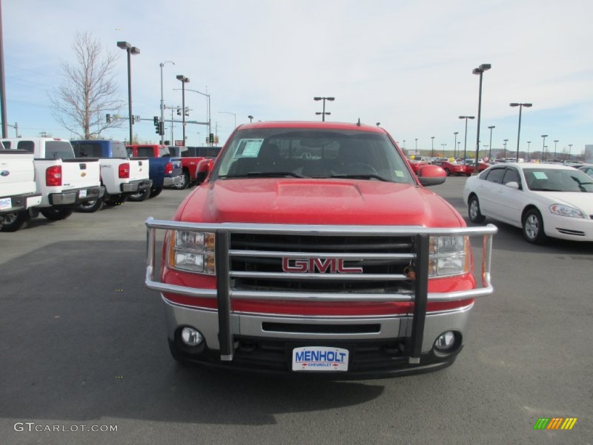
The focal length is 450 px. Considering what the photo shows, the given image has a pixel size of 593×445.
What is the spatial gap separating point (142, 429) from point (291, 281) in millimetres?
1276

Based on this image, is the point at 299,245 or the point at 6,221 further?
the point at 6,221

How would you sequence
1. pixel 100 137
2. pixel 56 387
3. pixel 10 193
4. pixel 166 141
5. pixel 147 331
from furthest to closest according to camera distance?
pixel 166 141, pixel 100 137, pixel 10 193, pixel 147 331, pixel 56 387

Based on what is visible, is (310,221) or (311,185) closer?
(310,221)

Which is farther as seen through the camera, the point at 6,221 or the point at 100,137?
the point at 100,137

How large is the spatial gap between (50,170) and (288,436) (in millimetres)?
8417

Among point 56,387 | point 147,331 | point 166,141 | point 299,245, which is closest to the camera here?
point 299,245

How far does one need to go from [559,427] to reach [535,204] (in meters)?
6.80

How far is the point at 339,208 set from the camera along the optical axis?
270cm

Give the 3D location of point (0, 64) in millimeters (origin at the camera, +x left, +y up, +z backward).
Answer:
(9989, 5341, -15109)

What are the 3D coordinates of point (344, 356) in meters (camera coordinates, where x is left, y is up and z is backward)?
(-0.27, -0.76, -2.57)

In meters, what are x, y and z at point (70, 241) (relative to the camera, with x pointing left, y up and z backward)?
(4.13, -0.34, -8.20)

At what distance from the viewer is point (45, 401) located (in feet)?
9.73

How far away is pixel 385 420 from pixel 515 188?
26.4 feet

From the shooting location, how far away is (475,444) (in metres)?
2.60

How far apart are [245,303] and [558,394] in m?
2.34

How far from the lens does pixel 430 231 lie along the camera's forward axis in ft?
8.28

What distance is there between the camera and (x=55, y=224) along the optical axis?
10.2 metres

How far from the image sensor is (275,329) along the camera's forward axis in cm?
255

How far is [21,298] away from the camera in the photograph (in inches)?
198

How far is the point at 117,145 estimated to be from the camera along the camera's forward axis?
14.5m

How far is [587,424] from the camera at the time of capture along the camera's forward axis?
2799 millimetres

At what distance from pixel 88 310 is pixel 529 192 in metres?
8.24
